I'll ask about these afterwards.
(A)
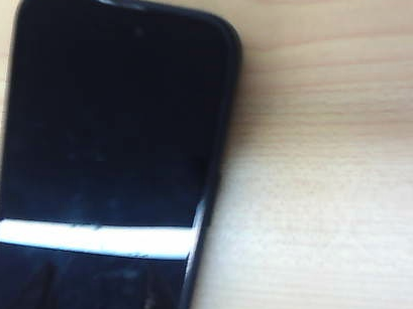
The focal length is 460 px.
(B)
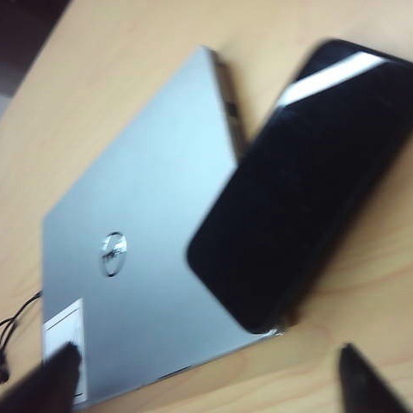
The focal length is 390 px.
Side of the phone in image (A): left.
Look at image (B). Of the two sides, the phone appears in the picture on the right.
